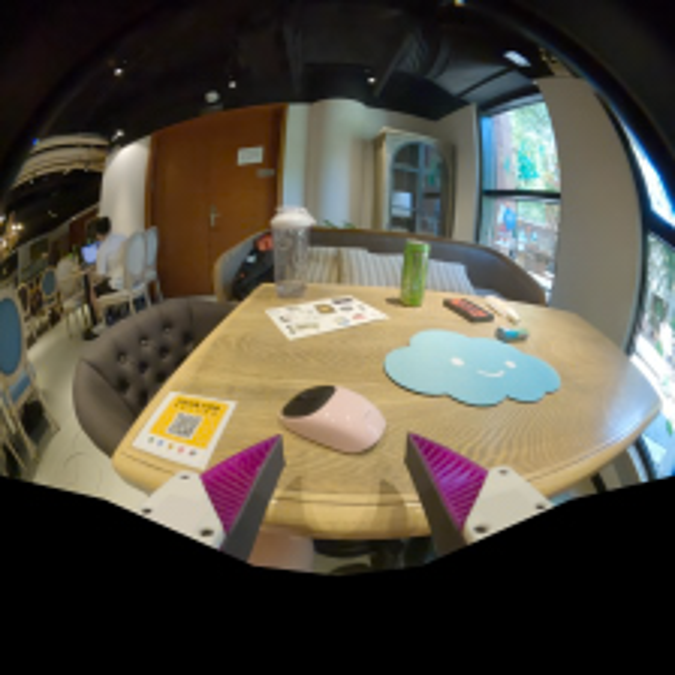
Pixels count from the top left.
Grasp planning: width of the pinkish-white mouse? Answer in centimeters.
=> 5.7 centimetres.
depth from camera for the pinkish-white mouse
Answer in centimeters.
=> 23.6 centimetres.
